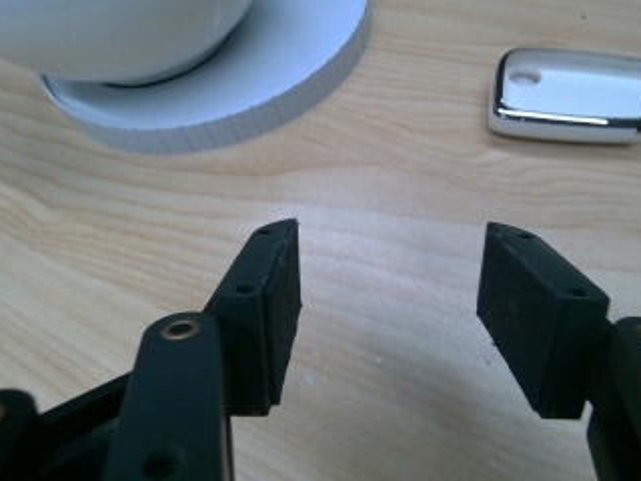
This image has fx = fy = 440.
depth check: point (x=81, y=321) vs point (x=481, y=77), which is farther point (x=481, y=77)
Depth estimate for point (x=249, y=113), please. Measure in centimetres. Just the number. 18.3
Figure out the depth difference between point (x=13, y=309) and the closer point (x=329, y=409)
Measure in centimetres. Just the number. 3.7
